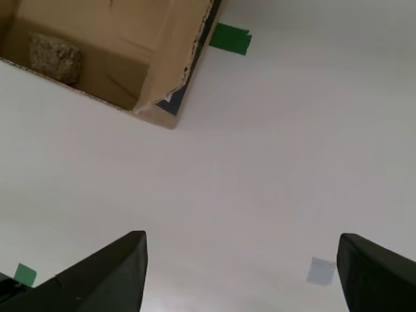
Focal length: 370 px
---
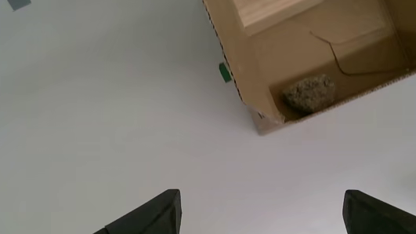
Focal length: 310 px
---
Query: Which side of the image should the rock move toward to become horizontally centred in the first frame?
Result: Right.
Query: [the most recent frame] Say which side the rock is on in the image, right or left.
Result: Right.
